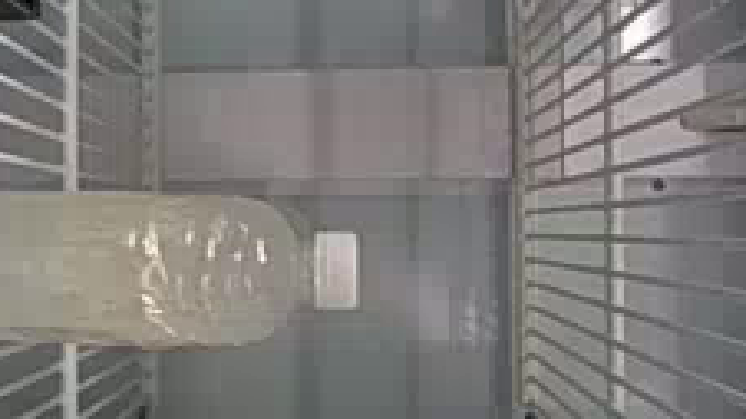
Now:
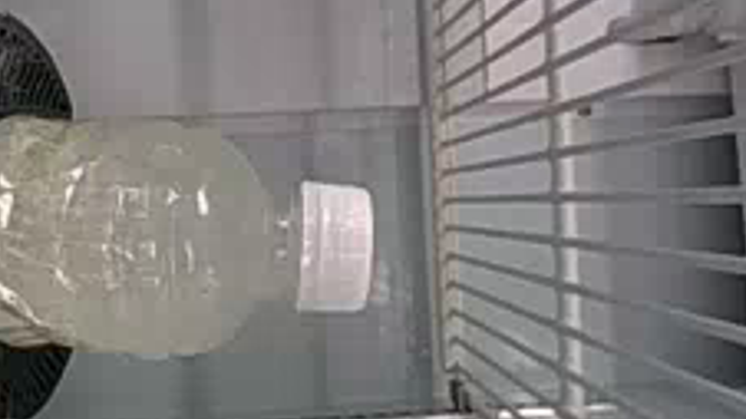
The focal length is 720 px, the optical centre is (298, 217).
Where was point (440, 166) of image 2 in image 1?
[524, 231]
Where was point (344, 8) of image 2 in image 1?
[449, 95]
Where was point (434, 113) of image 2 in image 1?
[521, 185]
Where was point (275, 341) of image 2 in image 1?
[377, 369]
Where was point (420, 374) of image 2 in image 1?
[500, 406]
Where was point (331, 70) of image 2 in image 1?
[435, 146]
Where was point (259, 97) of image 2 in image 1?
[374, 166]
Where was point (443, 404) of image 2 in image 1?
out of view
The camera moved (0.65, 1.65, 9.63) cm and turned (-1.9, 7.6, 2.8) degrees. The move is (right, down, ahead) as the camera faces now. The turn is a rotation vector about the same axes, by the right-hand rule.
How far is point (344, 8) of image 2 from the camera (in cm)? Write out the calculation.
Match in image 1: (449, 95)
Lens distortion: small
With the camera's turn undone = (449, 95) rotated by (1.9, -7.6, -2.8) degrees = (345, 68)
Shift in y = 68 - 8 = 60 px
Pixels from centre = 68 - 217 = -149 px
Depth = (focal length × move down - pixels from centre × move ahead) / shift = (720 × 1.65 - (-149) × 9.63) / 60 = (1188 - (-1434.87)) / 60 = 2622.87 / 60 = 43.7 cm
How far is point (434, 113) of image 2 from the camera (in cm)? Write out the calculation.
Match in image 1: (521, 185)
Lens distortion: small
With the camera's turn undone = (521, 185) rotated by (1.9, -7.6, -2.8) degrees = (418, 154)
Shift in y = 154 - 113 = 41 px
Pixels from centre = 154 - 217 = -63 px
Depth = (focal length × move down - pixels from centre × move ahead) / shift = (720 × 1.65 - (-63) × 9.63) / 41 = (1188 - (-606.69)) / 41 = 1794.69 / 41 = 43.8 cm
